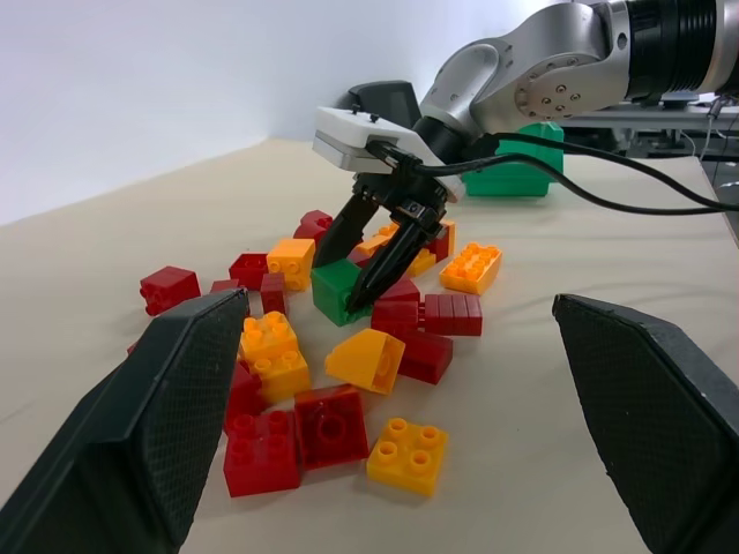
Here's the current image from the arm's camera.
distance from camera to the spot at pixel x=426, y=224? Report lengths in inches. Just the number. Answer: 11.5
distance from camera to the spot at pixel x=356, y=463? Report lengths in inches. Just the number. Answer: 8.6
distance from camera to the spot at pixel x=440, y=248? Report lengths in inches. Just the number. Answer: 15.5
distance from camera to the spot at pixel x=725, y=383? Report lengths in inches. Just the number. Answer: 2.5
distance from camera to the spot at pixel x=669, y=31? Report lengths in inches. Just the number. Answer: 9.6
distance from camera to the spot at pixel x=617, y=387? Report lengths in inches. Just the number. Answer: 3.1
